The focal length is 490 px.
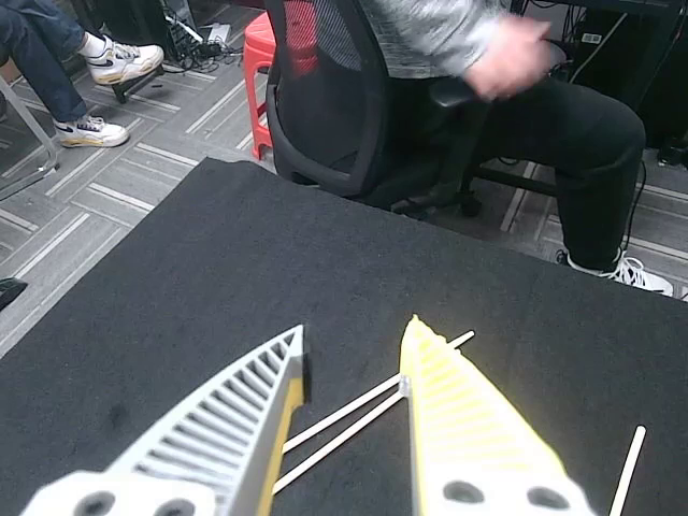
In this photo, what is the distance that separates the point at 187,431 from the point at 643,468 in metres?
0.372

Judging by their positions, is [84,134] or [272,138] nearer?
[272,138]

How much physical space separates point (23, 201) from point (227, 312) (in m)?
1.366

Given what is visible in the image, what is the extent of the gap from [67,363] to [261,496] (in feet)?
1.321

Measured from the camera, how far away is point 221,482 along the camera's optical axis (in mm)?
79

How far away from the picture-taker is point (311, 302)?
446mm

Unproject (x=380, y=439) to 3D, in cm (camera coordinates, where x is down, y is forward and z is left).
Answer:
(14.1, 36.8, -3.6)

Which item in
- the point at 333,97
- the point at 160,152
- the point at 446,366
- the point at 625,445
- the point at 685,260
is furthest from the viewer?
the point at 160,152

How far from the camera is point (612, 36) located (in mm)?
1248

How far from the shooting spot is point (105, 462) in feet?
1.223

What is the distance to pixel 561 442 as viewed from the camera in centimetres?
35.7

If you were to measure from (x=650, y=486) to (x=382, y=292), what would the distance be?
242mm

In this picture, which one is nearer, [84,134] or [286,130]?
[286,130]

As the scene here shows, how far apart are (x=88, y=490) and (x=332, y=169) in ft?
2.712

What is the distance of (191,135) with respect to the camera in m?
1.632

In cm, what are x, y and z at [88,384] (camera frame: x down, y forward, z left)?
(11.2, 41.3, 20.5)

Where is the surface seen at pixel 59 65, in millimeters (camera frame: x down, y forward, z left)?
(-547, 1432, 797)

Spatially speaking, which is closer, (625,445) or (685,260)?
(625,445)

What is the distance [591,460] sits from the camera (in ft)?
1.142

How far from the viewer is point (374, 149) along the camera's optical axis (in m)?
0.789

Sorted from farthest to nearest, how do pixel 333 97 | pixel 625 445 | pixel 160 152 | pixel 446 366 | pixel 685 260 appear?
1. pixel 160 152
2. pixel 685 260
3. pixel 333 97
4. pixel 625 445
5. pixel 446 366

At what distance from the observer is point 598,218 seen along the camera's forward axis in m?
0.923

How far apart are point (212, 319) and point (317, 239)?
130 millimetres
